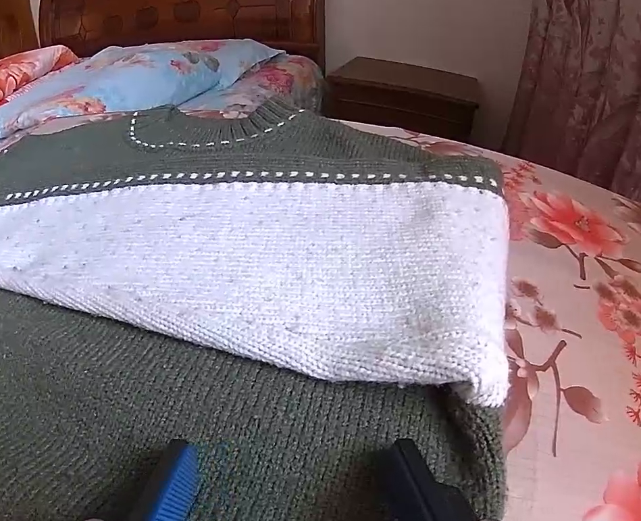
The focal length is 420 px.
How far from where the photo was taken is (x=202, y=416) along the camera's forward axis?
126 millimetres

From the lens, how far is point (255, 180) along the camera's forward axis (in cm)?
22.2

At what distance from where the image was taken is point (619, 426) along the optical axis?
13.1 cm

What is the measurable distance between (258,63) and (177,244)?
126.6 cm

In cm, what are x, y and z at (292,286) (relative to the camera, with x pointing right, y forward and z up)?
(-1.1, 16.0, -1.0)

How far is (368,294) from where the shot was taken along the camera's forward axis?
0.156 meters

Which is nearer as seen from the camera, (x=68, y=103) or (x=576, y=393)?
(x=576, y=393)

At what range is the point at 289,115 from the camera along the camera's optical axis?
29.4 cm

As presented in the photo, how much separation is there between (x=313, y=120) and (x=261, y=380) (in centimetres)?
21.0

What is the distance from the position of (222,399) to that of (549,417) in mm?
124

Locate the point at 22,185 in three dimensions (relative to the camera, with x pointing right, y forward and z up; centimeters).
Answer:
(-21.2, 24.3, 6.5)

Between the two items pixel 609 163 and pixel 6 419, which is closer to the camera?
pixel 6 419

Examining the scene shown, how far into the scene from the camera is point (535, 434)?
13.0 cm

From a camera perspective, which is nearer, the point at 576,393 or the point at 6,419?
the point at 6,419

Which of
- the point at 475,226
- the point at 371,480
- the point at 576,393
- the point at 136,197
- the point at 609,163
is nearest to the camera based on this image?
the point at 371,480

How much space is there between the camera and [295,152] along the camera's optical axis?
266mm

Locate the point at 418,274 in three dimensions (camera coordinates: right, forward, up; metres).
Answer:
(0.038, 0.159, -0.005)

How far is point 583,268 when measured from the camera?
209 millimetres

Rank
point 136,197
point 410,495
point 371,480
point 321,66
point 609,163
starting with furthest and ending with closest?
point 321,66
point 609,163
point 136,197
point 371,480
point 410,495

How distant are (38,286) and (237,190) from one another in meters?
0.112

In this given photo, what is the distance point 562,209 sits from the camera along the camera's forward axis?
0.257 m

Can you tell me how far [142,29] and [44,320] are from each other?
1828 millimetres

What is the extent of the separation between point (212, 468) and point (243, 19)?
1.650 metres
